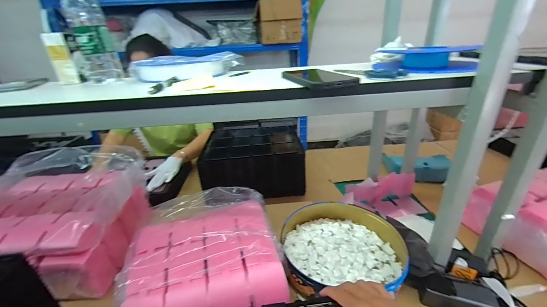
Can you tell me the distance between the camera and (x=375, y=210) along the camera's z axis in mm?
801

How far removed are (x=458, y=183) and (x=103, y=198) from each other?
763 millimetres

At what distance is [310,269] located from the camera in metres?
0.589

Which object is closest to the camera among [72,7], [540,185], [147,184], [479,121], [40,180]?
[479,121]

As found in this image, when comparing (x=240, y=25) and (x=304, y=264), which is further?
(x=240, y=25)

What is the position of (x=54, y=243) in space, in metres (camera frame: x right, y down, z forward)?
(-0.452, 0.186, 0.500)

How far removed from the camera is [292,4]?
165.7cm

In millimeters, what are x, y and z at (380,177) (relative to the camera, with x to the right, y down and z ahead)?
(360, 82, 817)

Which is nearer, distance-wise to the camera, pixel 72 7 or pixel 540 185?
pixel 72 7

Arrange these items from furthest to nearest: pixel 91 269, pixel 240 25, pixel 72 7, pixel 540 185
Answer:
1. pixel 240 25
2. pixel 540 185
3. pixel 91 269
4. pixel 72 7

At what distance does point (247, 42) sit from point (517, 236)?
2026 millimetres

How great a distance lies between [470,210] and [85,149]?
3.797 feet

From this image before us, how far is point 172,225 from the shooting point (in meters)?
0.632

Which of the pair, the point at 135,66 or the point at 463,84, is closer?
the point at 463,84

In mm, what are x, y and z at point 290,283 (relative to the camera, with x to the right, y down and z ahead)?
(40, 304, 564)

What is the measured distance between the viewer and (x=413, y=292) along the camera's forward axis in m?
0.554

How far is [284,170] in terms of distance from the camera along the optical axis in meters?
0.861

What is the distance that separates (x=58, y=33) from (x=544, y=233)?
1.158 m

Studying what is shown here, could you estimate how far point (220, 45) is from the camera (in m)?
2.005

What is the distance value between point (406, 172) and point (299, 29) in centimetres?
137.8

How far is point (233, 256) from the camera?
21.08 inches

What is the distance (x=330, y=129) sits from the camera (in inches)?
110.04

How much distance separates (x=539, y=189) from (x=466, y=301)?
0.387 m
